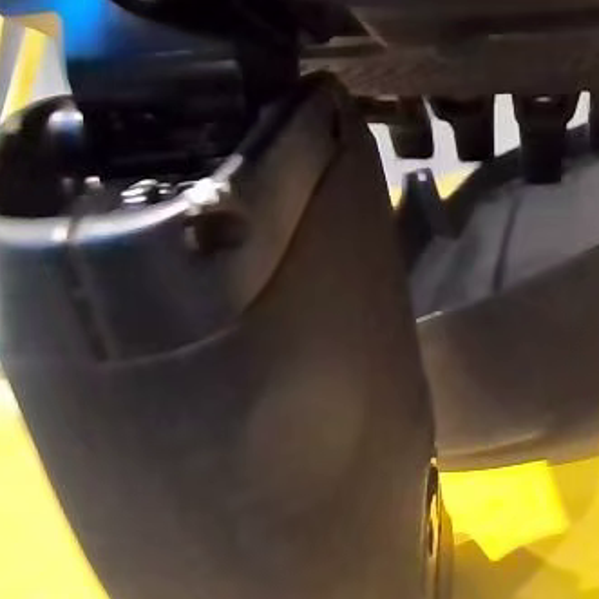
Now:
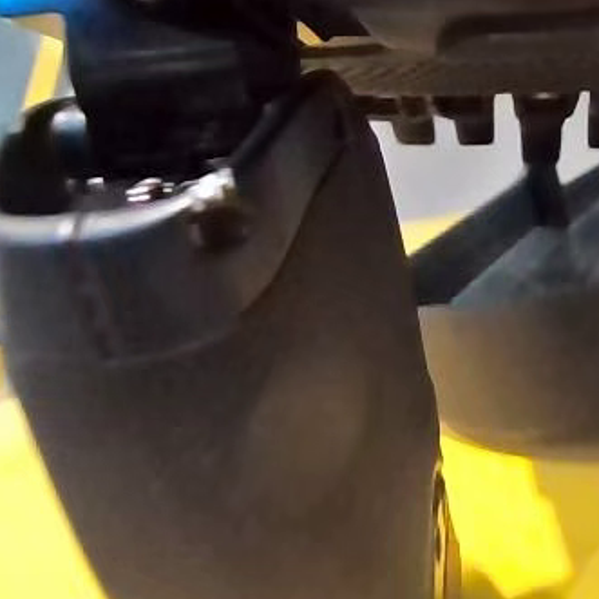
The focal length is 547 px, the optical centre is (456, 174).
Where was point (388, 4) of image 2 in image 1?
on the gripper
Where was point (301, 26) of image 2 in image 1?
on the gripper
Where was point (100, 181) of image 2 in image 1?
on the gripper
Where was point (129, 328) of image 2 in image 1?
on the gripper
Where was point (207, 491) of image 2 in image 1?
on the gripper
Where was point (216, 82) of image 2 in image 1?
on the gripper
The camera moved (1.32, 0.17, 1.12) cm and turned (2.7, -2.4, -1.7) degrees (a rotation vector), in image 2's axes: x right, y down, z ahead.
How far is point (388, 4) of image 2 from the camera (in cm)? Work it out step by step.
Match in image 1: it moves with the camera, so can't triangulate
Estimated depth ≈ 6.0 cm
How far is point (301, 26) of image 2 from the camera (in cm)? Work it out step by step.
Match in image 1: it moves with the camera, so can't triangulate
Estimated depth ≈ 6.9 cm
